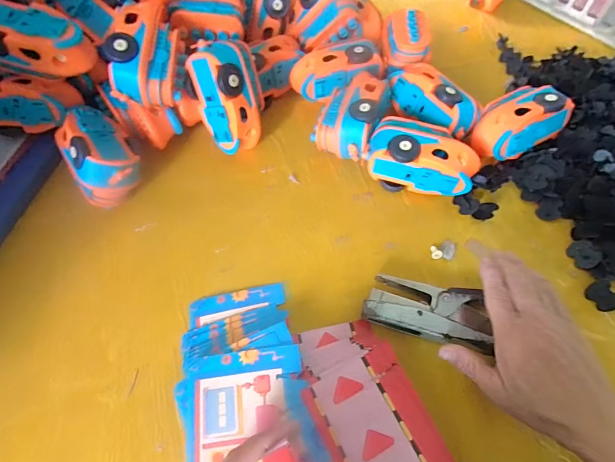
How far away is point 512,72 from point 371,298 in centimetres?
48.0

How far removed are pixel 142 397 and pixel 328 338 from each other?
0.20 m

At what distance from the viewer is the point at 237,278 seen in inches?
17.31

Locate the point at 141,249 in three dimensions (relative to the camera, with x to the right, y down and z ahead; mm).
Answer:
(-208, 23, 456)

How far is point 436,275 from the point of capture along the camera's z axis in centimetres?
43.4

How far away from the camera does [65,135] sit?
0.45m

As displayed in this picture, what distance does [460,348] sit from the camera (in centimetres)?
35.4

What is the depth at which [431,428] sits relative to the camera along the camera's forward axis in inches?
13.20

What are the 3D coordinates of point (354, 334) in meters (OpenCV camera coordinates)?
(0.051, 0.113, 0.397)

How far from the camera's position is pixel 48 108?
0.47m

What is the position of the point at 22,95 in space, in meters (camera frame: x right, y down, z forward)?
(-0.367, -0.174, 0.470)

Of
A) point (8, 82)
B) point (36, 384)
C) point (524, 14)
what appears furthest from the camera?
point (524, 14)

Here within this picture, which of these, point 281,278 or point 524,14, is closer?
point 281,278

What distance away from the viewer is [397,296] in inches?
15.80

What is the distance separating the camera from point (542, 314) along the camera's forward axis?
0.34 metres

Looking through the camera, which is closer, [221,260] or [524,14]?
[221,260]

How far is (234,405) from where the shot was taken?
13.25 inches

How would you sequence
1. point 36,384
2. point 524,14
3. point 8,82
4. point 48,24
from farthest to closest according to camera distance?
point 524,14 > point 8,82 > point 48,24 > point 36,384

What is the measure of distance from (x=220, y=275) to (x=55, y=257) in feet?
0.66

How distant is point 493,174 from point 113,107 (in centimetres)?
52.8

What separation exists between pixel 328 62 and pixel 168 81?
221 millimetres

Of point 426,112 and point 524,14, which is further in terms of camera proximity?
point 524,14

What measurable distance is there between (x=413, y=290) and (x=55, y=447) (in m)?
0.40
